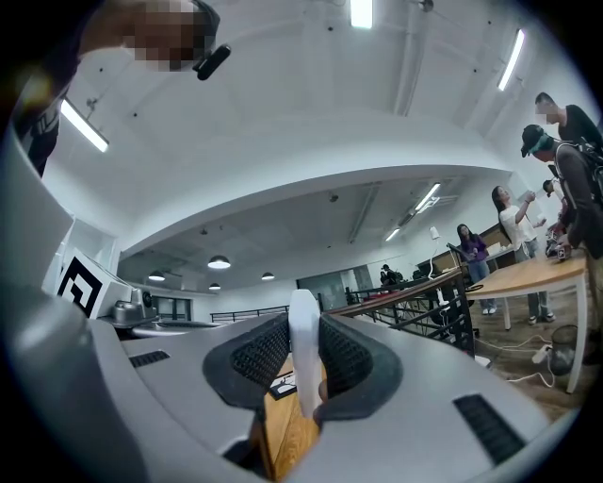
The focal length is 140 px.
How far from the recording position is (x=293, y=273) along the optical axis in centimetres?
692.6

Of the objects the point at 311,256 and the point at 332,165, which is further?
the point at 311,256

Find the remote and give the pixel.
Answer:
(304, 344)

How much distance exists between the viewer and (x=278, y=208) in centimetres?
385.9

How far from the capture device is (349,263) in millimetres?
6816

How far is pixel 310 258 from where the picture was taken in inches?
277.61

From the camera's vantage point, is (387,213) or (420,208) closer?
(420,208)

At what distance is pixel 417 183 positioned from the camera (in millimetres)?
3545

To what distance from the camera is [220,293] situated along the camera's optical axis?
6921 millimetres

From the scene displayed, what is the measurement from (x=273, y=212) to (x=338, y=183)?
108.25 inches

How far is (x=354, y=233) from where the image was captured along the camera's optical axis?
239.31 inches

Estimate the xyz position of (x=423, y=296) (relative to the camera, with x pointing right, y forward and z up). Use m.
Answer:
(1.825, 1.734, -0.819)

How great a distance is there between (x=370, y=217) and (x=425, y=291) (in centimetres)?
466.0

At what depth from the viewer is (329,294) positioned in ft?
23.04

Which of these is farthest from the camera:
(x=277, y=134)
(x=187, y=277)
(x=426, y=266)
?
(x=187, y=277)

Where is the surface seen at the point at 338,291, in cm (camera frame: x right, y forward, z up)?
(176.4, 701.5, -250.7)

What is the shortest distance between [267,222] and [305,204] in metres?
1.33

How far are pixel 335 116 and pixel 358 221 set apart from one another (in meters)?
3.92
